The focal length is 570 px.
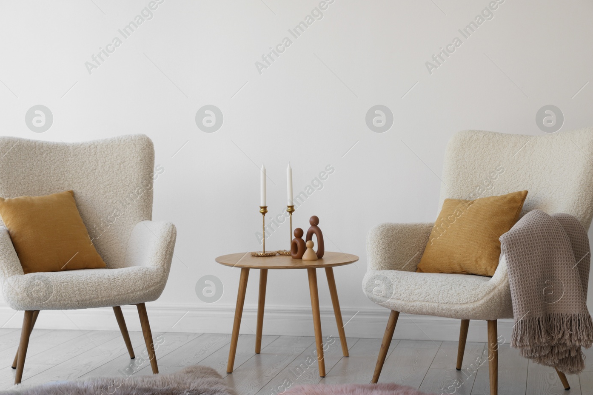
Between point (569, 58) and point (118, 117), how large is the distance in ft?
7.21

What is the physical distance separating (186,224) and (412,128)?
123cm

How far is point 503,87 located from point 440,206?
70 cm

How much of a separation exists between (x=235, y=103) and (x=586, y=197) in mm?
1665

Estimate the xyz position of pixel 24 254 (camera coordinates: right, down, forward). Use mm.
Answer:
(-1025, 216, 2129)

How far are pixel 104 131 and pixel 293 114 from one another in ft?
3.33

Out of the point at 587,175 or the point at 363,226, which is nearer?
the point at 587,175

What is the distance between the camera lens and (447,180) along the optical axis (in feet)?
7.60

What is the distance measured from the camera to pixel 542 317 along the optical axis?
1655 millimetres

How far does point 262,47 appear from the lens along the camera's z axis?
2.82 meters

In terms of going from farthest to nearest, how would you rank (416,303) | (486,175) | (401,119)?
(401,119) > (486,175) > (416,303)

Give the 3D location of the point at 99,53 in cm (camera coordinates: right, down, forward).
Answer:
(-104, -76, 299)

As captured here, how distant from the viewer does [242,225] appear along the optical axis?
2851 millimetres

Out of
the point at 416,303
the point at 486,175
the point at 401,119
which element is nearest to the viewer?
the point at 416,303

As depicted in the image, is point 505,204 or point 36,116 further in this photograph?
point 36,116

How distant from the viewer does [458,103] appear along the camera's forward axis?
2.63 metres

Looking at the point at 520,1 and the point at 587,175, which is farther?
the point at 520,1

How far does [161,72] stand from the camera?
2932 mm

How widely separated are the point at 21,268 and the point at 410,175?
1695mm

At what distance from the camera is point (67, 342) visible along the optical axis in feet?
8.89

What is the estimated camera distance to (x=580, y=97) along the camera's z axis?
251 centimetres

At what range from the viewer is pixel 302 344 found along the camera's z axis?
262cm

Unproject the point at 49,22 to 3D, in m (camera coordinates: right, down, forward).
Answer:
(-1.32, -0.93, 3.04)
